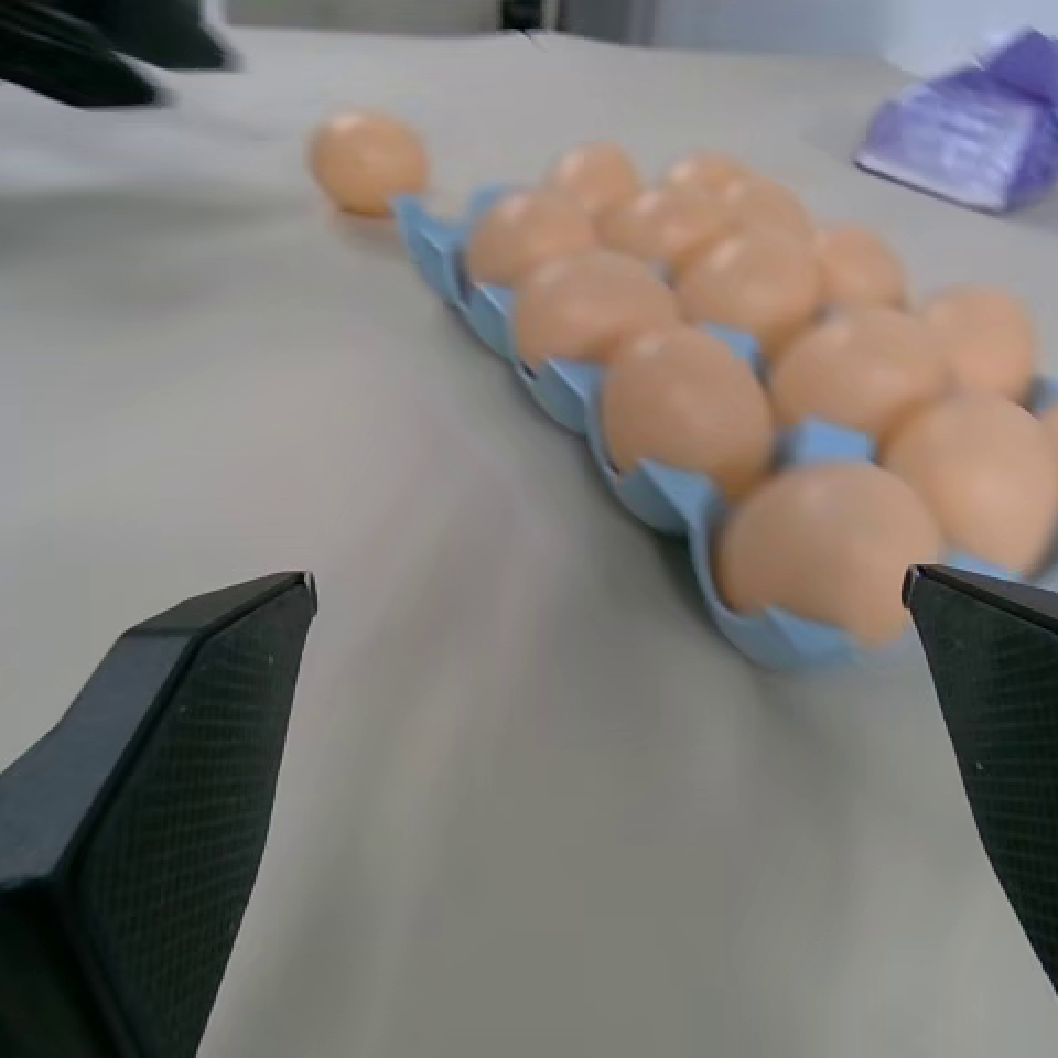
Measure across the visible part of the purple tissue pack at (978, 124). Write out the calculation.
Real size ≈ 8.9 cm
Endpoints: (953, 74), (1020, 205)
Apparent size = √((1020 - 953)² + (205 - 74)²) = 147 px
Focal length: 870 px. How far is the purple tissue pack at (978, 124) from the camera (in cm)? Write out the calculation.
Distance from the camera = focal length × real size / apparent size = 870 × 8.9 / 147 = 52.7 cm
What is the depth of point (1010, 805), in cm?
8.1
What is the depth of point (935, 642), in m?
0.100
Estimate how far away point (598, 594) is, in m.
0.210
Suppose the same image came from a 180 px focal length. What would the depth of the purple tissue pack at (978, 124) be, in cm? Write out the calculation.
Distance from the camera = focal length × real size / apparent size = 180 × 8.9 / 147 = 10.9 cm
